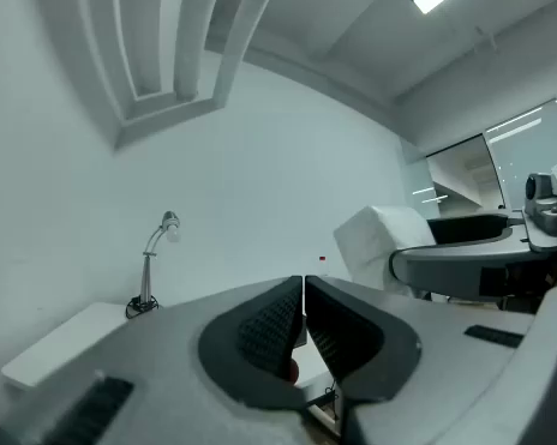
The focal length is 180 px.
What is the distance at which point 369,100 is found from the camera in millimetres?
1977

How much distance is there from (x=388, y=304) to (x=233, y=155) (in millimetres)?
1066

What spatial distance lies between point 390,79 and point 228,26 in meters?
2.559

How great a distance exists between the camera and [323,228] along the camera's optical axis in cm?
118.8

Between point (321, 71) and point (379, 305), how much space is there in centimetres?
244.8

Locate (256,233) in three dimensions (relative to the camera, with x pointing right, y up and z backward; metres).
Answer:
(-0.121, -0.060, -1.003)

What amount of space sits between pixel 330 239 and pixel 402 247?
1120 mm

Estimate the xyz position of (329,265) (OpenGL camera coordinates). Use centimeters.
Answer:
(32.9, -29.2, -116.9)

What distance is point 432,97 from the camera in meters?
1.829

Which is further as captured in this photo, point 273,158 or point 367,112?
point 367,112

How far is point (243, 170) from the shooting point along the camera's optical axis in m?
1.012

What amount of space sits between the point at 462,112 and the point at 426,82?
863 mm

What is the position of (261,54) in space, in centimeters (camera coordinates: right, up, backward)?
(-22.7, 163.9, -133.1)

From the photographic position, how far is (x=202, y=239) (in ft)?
2.918

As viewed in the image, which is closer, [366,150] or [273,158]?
[273,158]

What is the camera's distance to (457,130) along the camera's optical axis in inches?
64.67

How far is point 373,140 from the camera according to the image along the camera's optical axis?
1.616 metres

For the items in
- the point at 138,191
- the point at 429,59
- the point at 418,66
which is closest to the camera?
the point at 138,191

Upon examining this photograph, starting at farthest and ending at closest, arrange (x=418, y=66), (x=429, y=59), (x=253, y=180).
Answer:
(x=418, y=66), (x=429, y=59), (x=253, y=180)

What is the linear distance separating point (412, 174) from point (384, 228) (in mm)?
2449

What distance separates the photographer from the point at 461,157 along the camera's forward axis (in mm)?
3053

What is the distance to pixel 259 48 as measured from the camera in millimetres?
1330

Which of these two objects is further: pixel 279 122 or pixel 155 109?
pixel 279 122
